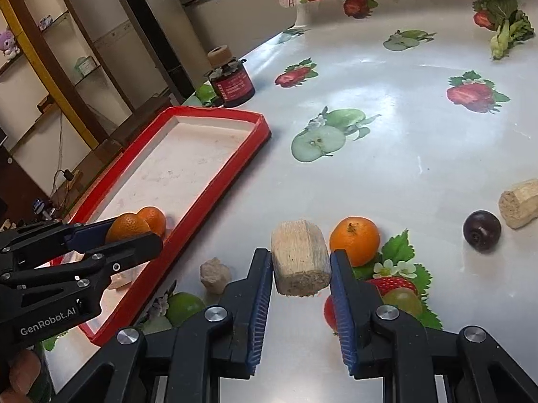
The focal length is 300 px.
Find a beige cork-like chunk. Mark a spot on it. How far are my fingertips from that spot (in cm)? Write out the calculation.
Where the fingertips would meet: at (300, 263), depth ≈ 12.9 cm
Beige cork-like chunk: at (301, 257), depth ≈ 11.7 cm
Forward = object depth − fingertip depth = 11.7 − 12.9 = -1.2 cm
Right of the fingertips ≈ 0.0 cm
Down from the fingertips ≈ -0.6 cm
Distance = √(forward² + right² + down²) = √((-1.2)² + 0.0² + (-0.6)²) = 1.3 cm
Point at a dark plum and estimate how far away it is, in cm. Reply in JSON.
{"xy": [481, 229], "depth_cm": 16.4}
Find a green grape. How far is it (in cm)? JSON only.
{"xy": [404, 300], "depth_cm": 15.4}
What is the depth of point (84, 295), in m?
0.106
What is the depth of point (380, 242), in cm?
20.7
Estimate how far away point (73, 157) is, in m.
1.687
